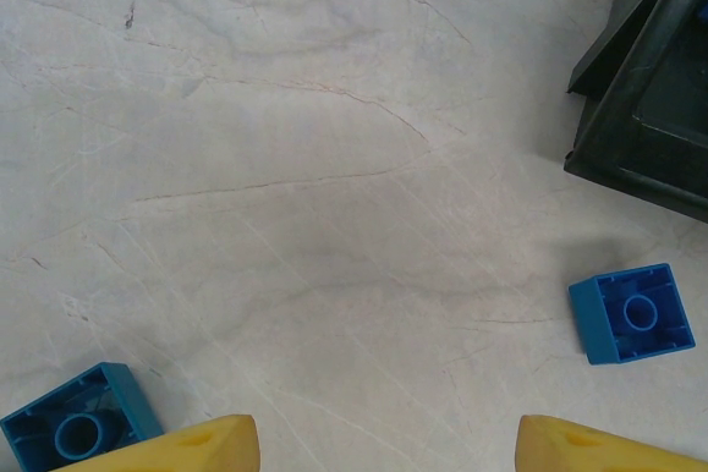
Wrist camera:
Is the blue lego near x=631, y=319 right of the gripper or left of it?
right
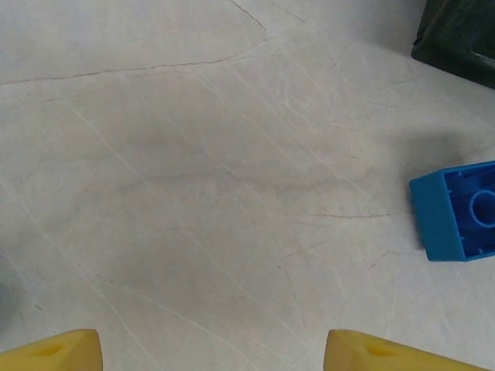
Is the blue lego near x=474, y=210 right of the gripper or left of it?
right
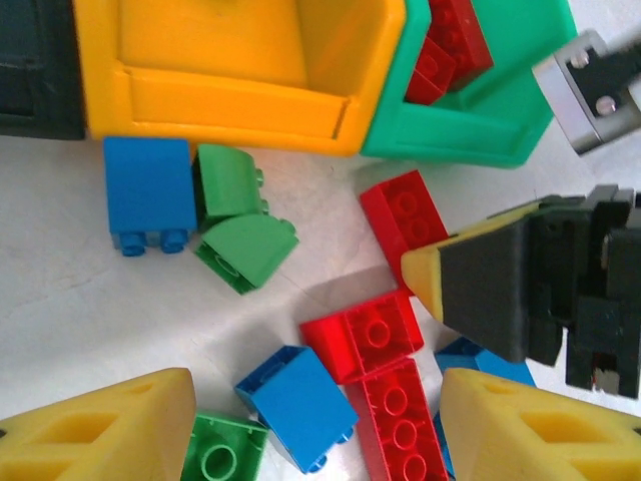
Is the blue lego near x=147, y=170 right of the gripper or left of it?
left
